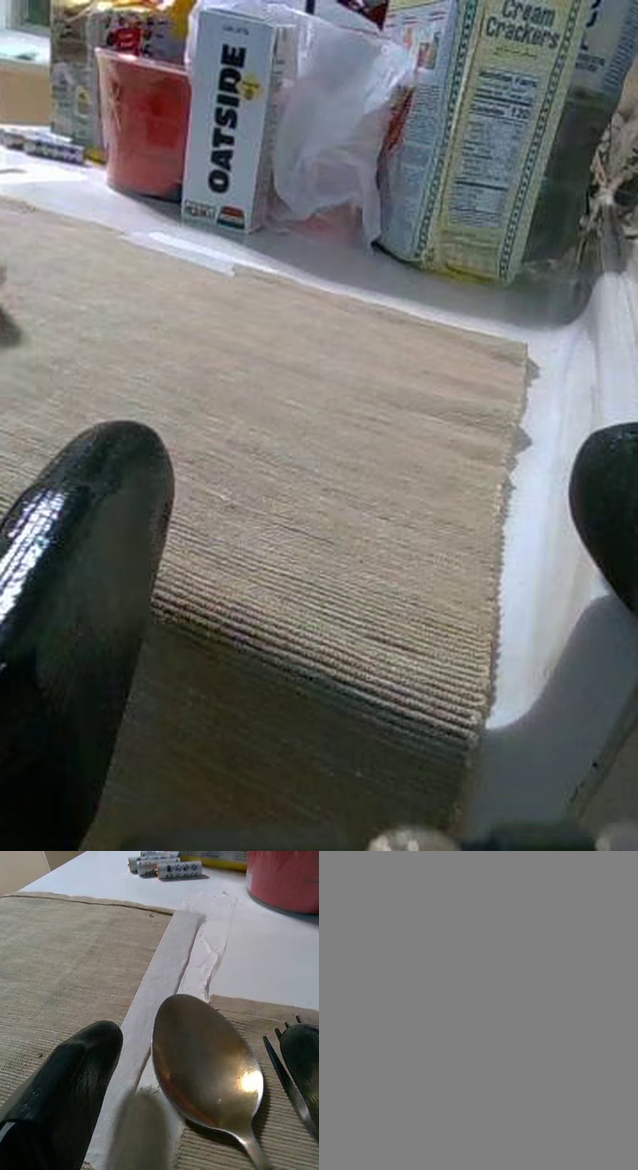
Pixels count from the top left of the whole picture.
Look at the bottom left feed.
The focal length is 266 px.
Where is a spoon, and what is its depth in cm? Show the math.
Pixel: (204, 1066)
Edges: (180, 1114), (253, 1054)
Apparent size = √((253 - 180)² + (1114 - 1054)²) = 94 px
True size ≈ 3.8 cm
Depth = focal length × true size / apparent size = 266 × 3.8 / 94 = 10.8 cm
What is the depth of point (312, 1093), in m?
0.080
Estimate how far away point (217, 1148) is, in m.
0.091
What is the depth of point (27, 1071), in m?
0.113
